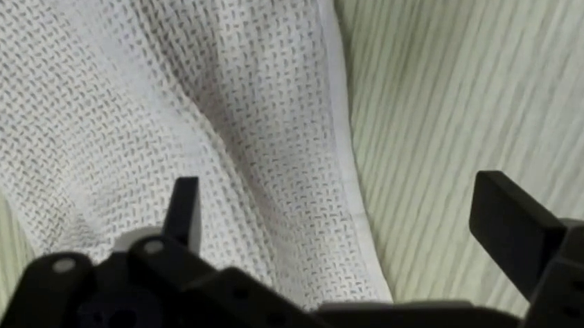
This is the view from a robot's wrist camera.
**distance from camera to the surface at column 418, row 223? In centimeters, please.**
It's 24.1 centimeters away.

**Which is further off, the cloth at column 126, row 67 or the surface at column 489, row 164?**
The farther one is the surface at column 489, row 164.

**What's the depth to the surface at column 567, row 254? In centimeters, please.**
It's 11.1 centimeters away.

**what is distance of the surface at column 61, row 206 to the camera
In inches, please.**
Depth: 9.9 inches.

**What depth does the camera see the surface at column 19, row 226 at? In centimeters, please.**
The surface at column 19, row 226 sits about 26.9 centimeters away.

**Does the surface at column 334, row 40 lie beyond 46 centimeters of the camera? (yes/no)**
no

